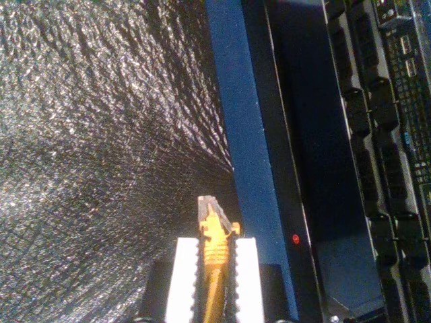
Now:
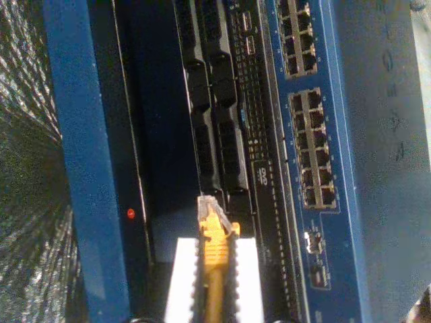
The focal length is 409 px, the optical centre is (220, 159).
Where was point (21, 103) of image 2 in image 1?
[201, 142]
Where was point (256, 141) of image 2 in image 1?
[423, 164]
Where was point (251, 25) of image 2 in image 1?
[410, 48]
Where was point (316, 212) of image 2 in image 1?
out of view
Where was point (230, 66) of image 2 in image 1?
[390, 91]
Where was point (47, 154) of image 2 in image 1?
[222, 184]
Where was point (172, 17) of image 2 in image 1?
[327, 51]
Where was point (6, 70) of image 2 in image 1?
[189, 115]
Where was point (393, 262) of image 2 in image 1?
out of view
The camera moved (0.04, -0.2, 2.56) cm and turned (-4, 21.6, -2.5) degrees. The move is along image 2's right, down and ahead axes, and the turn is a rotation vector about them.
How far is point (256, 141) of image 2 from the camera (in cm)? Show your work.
Match in image 1: (423, 164)
Lens distortion: small
With the camera's turn undone = (423, 164) rotated by (4, -21.6, 2.5) degrees = (255, 141)
Disparity in x = 255 - 256 = -1 px, too small to triangulate
Depth: about 32.4 cm
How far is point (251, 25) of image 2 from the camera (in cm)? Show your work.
Match in image 1: (410, 48)
Lens distortion: small
With the camera's turn undone = (410, 48) rotated by (4, -21.6, 2.5) degrees = (250, 33)
Disparity in y = 33 - 25 = 8 px, too small to triangulate
Depth: about 31.6 cm
